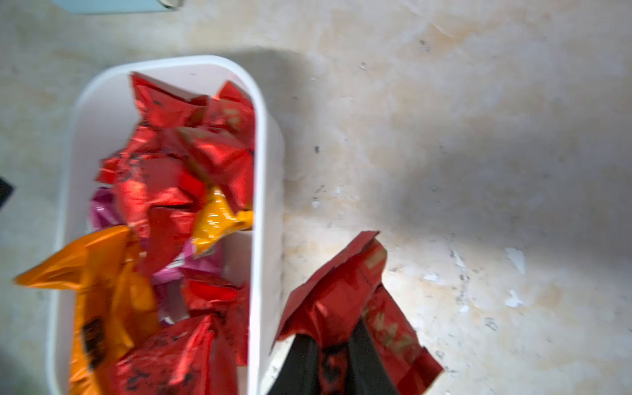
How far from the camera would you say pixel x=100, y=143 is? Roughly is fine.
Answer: Depth: 7 inches.
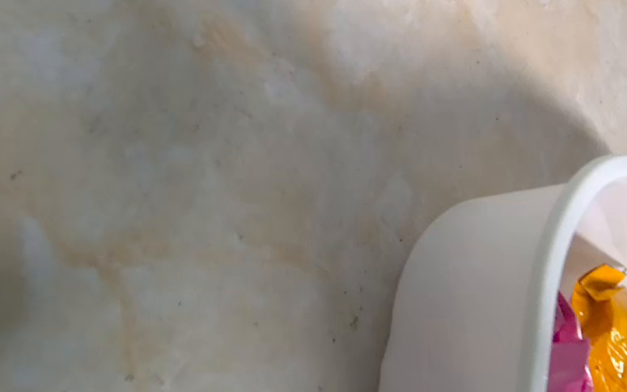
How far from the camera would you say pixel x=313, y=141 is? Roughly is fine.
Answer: Depth: 6 inches.
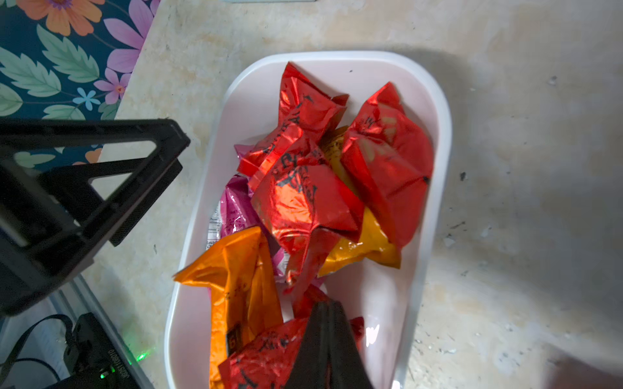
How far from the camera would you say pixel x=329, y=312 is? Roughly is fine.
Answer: Depth: 3 inches.
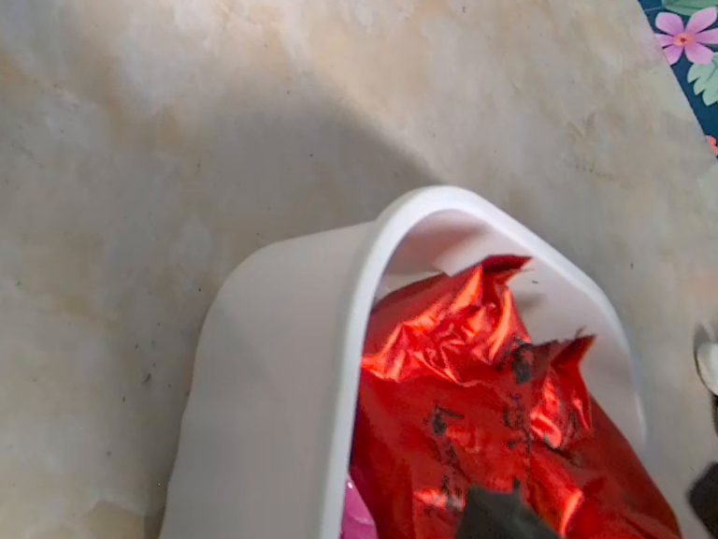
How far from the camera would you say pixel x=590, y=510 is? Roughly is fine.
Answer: Depth: 7 inches.
